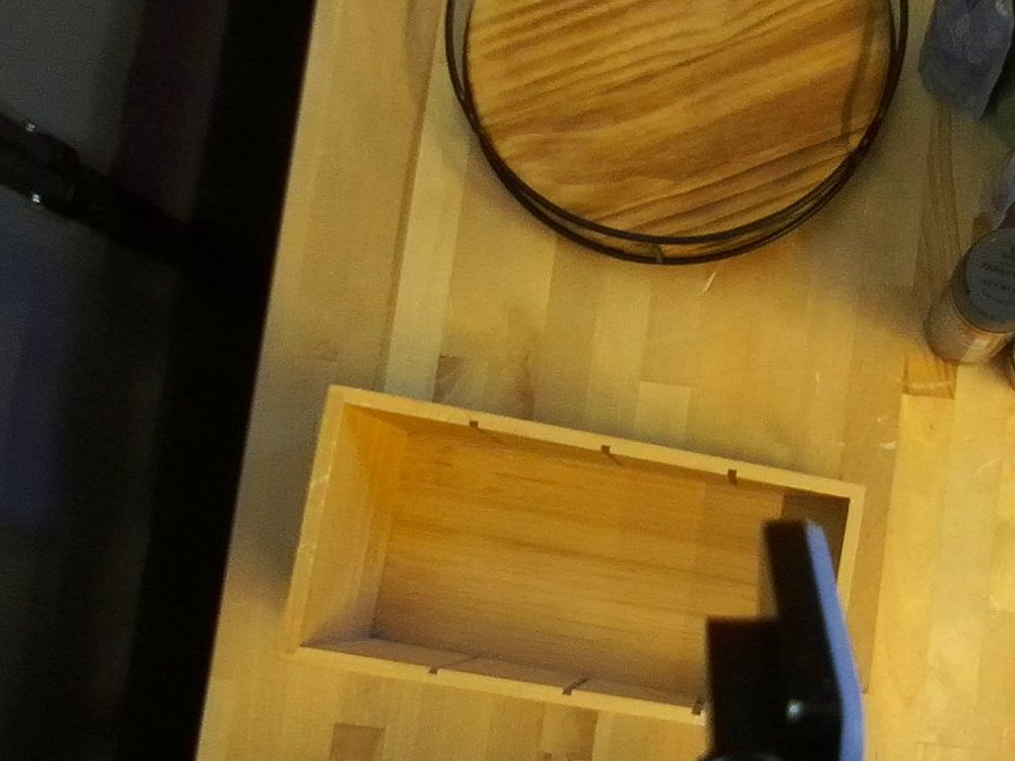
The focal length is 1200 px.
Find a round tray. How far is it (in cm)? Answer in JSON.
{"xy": [674, 11], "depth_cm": 64.2}
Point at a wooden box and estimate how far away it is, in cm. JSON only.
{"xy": [529, 550], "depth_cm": 63.9}
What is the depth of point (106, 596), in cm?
80.0
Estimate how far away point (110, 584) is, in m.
0.80
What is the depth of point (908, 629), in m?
0.63
